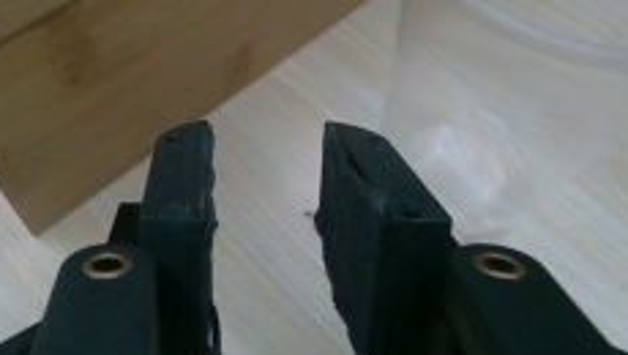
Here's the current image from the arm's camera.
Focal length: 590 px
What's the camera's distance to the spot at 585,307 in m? 0.184 metres
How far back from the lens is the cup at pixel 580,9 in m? 0.172 metres
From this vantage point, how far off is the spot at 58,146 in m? 0.150 metres
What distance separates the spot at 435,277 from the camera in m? 0.079 metres
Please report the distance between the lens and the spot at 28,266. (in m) 0.168 metres
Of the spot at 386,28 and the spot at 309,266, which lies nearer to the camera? the spot at 309,266
